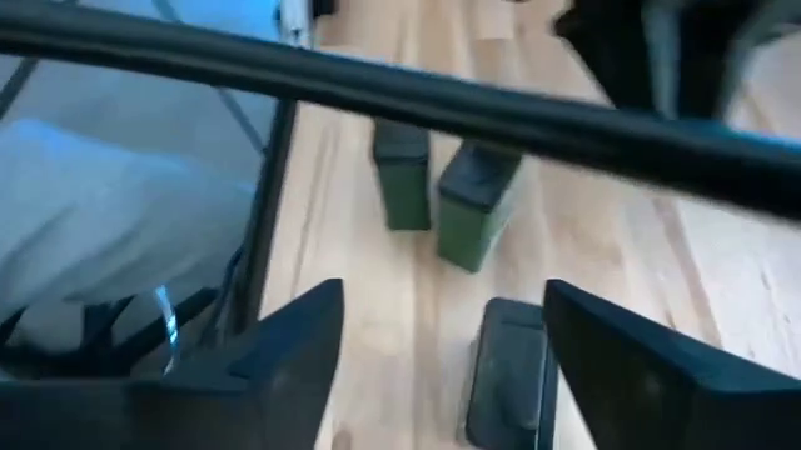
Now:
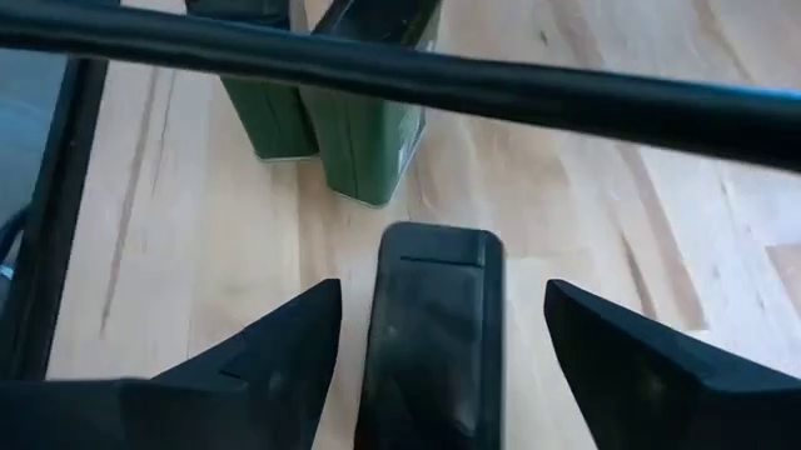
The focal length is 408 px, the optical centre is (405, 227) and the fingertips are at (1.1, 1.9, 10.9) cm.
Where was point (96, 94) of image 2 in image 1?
[281, 178]
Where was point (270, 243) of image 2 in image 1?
[394, 294]
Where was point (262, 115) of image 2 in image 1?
[395, 196]
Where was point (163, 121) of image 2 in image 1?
[324, 200]
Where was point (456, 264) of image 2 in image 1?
[530, 327]
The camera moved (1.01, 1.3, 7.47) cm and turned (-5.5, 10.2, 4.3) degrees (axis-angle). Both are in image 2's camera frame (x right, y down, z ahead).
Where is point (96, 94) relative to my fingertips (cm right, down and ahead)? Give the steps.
Match in image 1: (281, 178)
Lens distortion: small
With the camera's turn undone = (281, 178) rotated by (5.5, -10.2, -4.3) degrees = (188, 146)
Disparity in x = 188 - 96 = 92 px
Pixels from centre = 188 - 405 = -217 px
Depth = (focal length * move right - pixels from centre * move ahead) / disparity = (408 * 1.01 - (-217) * 7.47) / 92 = (412.08 - (-1620.99)) / 92 = 2033.07 / 92 = 22.1 cm
Right of the camera ~ -17.0 cm
Down from the camera ~ -7.3 cm
From the fingertips = (right, down, depth) - fingertips = (-17.0, -7.3, 22.1) - (1.1, 1.9, 10.9) = (-18.1, -9.2, 11.2) cm
Is that point where the fingertips would close? no
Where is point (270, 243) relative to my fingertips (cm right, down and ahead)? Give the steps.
Match in image 1: (394, 294)
Lens distortion: small
With the camera's turn undone = (394, 294) rotated by (5.5, -10.2, -4.3) degrees = (324, 259)
Disparity in x = 324 - 270 = 54 px
Pixels from centre = 324 - 405 = -81 px
Depth = (focal length * move right - pixels from centre * move ahead) / disparity = (408 * 1.01 - (-81) * 7.47) / 54 = (412.08 - (-605.07)) / 54 = 1017.15 / 54 = 18.8 cm
Right of the camera = (x - centre x) * depth / focal length = (270 - 405) * 18.8 / 408 = -6.2 cm
Down from the camera = (y - centre y) * depth / focal length = (243 - 227) * 18.8 / 408 = 0.7 cm
From the fingertips = (right, down, depth) - fingertips = (-6.2, 0.7, 18.8) - (1.1, 1.9, 10.9) = (-7.3, -1.2, 7.9) cm
Is that point where the fingertips would close? no
